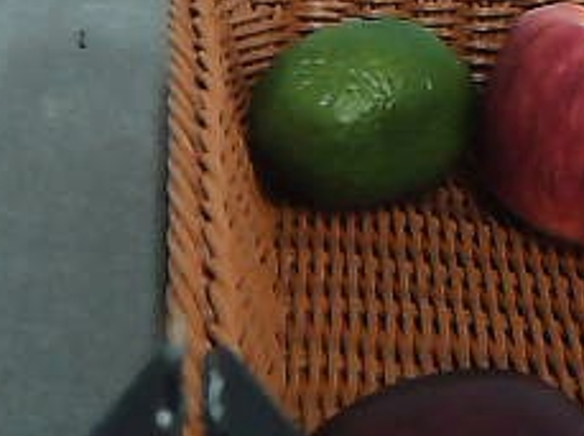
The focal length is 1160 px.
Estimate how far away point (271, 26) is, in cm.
41.0
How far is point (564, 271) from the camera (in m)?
0.360
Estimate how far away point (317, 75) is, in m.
0.345
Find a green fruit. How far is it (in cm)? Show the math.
Pixel: (360, 108)
Opposite edges: (251, 112), (470, 112)
Size in pixels = 470 - 251 = 219 px
Physical size ≈ 6.9 cm
Depth = focal length * physical size / size in pixels = 1160 * 6.9 / 219 = 36.5 cm
